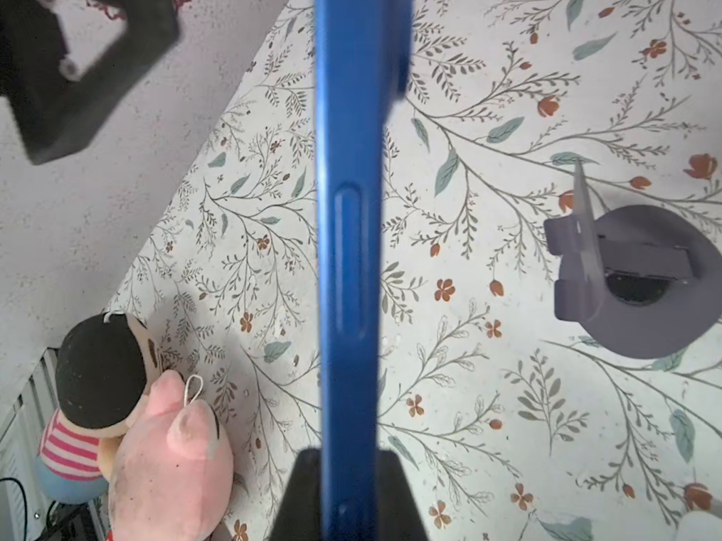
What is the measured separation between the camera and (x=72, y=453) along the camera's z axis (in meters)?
0.465

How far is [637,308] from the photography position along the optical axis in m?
0.288

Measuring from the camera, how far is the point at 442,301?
36.0cm

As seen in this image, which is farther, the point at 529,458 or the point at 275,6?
the point at 275,6

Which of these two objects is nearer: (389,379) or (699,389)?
(699,389)

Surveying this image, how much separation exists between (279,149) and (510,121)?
25.3 centimetres

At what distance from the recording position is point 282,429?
0.415m

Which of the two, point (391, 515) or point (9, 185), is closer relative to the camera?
point (391, 515)

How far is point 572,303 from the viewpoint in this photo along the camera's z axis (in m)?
0.267

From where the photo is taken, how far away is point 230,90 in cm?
66.0

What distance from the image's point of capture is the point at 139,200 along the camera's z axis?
0.654 m

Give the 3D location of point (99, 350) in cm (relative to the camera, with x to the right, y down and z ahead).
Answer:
(-24.4, 6.7, 45.2)

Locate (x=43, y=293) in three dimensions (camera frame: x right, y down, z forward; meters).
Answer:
(-0.425, 0.025, 0.636)

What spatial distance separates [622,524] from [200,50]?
2.069 feet

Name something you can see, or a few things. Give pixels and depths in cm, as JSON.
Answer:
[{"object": "phone", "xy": [355, 162], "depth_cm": 5.0}]

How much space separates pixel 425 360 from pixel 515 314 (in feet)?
0.234

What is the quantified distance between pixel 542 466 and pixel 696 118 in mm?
221

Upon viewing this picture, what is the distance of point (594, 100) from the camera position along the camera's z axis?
330 millimetres
